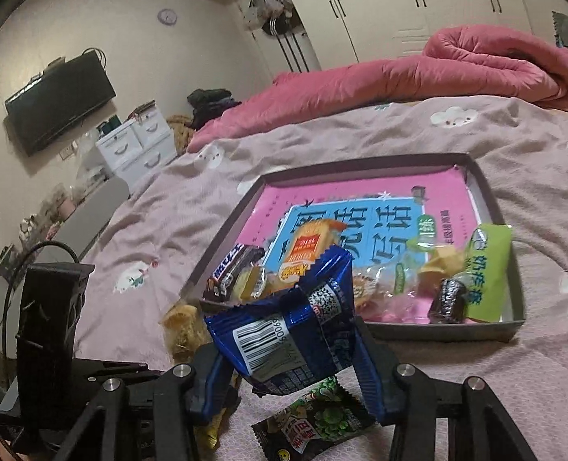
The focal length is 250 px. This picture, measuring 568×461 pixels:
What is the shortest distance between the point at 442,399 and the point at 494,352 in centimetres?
10.5

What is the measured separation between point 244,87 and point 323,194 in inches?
116.49

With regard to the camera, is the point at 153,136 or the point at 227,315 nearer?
the point at 227,315

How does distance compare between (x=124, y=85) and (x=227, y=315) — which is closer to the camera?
(x=227, y=315)

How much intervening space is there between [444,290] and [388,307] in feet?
0.136

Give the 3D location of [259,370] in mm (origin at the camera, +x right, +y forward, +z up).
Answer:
(-10, 83, -52)

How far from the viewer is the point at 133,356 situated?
228 millimetres

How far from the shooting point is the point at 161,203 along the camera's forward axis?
518mm

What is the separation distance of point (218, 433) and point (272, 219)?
0.253 metres

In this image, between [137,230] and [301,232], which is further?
[137,230]

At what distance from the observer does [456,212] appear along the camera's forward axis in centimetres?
21.1

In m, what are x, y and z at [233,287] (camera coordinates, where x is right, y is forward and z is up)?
(-0.051, 0.243, -0.056)

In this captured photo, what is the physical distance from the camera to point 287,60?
8.924 ft

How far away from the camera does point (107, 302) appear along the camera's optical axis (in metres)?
0.327

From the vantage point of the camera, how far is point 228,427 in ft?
0.464

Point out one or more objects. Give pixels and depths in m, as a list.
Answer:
- crumpled blue foil packet (294, 331): 0.082 m

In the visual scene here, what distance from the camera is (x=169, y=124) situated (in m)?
1.566

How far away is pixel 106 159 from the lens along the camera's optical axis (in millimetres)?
1135
